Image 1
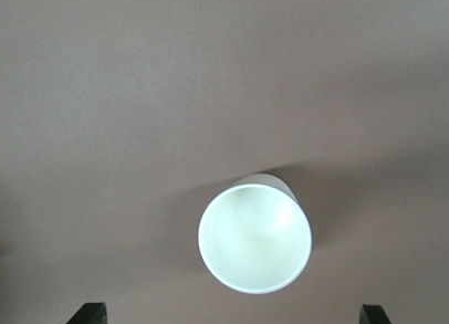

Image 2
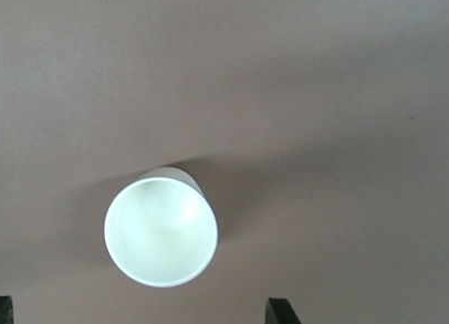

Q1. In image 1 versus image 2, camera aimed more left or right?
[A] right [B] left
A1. B

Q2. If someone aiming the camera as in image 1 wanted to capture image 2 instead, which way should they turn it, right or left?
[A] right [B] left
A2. A

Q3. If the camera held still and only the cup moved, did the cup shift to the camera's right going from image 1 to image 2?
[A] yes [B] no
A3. B

